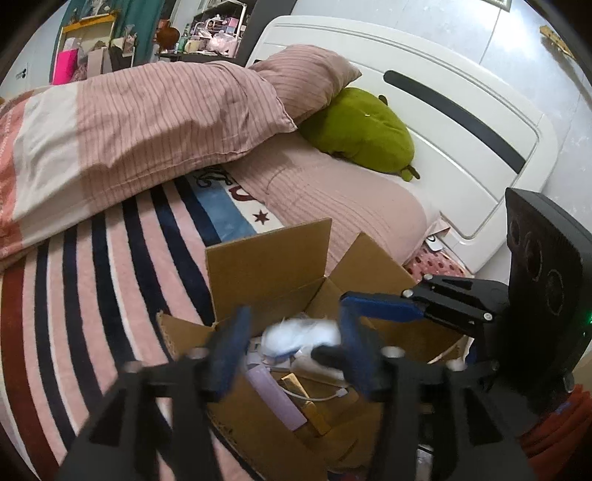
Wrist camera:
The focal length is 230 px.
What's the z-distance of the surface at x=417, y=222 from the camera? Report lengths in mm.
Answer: 446 millimeters.
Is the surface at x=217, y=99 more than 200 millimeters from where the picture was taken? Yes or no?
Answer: Yes.
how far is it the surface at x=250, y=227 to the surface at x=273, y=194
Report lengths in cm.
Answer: 8.7 centimeters.
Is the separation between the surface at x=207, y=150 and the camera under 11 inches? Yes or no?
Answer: No.
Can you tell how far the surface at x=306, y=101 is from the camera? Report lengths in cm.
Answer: 44.2 centimeters.
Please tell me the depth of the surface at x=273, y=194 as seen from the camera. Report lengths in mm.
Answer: 454 millimeters.
